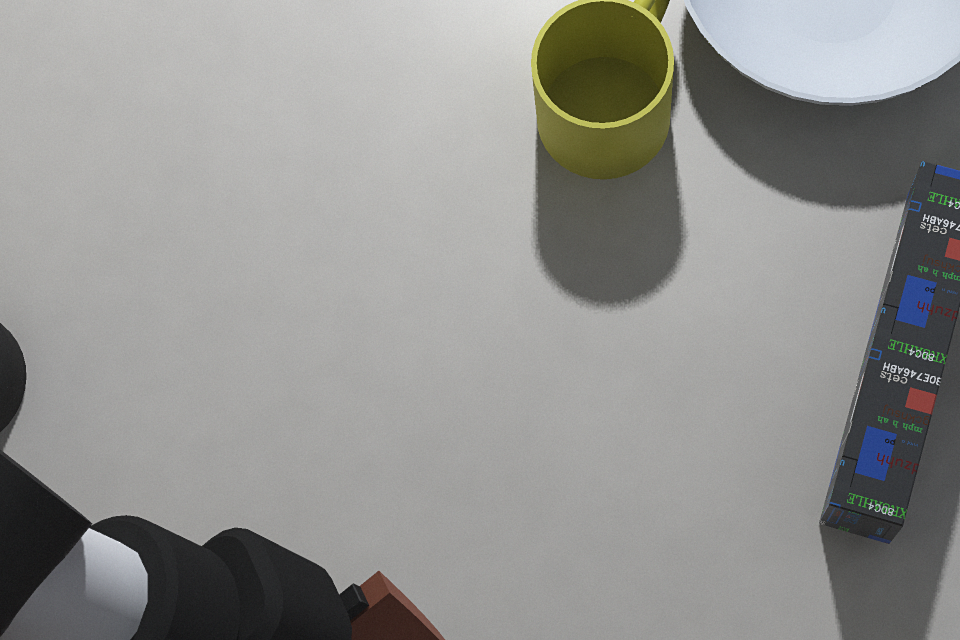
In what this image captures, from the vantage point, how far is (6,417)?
1083mm

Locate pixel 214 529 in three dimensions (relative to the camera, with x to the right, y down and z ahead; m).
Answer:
(-0.142, 0.112, 1.071)

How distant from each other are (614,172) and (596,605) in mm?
237

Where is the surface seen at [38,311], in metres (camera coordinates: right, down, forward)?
(-0.245, -0.005, 1.111)

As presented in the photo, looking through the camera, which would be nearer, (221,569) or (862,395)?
(221,569)

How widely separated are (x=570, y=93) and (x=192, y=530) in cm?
31.8

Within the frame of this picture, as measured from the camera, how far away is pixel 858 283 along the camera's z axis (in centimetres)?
108.4

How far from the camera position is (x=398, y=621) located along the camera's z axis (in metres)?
0.792

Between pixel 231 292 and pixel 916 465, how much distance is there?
14.99 inches

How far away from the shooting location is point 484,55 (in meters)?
1.135

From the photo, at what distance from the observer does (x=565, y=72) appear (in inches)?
44.28

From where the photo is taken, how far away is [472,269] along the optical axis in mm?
1101

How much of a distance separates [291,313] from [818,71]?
12.61 inches

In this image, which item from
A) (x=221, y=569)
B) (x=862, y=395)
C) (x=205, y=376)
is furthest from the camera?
(x=205, y=376)

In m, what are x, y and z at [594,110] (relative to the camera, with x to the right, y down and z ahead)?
(0.064, -0.117, 1.117)

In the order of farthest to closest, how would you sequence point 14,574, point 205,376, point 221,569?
1. point 205,376
2. point 221,569
3. point 14,574

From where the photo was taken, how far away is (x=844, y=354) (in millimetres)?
1074

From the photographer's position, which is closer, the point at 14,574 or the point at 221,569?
the point at 14,574

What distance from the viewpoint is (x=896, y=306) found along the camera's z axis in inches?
40.29

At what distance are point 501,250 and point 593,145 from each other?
0.275 ft

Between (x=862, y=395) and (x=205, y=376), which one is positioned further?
(x=205, y=376)

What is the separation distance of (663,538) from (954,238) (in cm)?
21.6

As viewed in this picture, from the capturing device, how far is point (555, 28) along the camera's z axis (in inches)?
41.86
